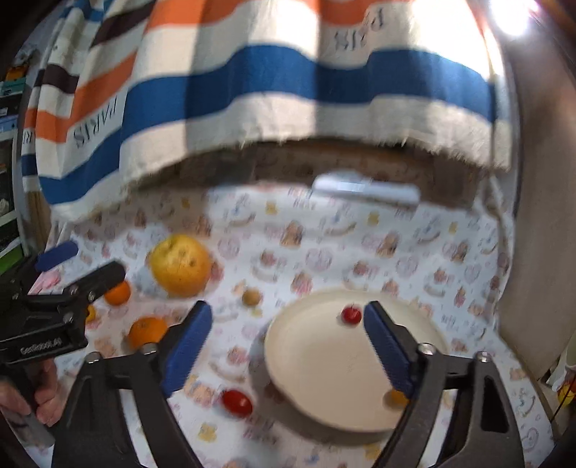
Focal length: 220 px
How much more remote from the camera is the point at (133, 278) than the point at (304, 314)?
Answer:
6.5 centimetres.
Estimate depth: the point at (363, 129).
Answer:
25.8 centimetres.
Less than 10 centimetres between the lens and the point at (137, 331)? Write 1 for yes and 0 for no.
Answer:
0
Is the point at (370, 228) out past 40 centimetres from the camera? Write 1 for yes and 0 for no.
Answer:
0
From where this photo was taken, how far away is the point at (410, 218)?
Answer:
25.9 centimetres.
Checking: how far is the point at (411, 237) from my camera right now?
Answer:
26.9 centimetres.
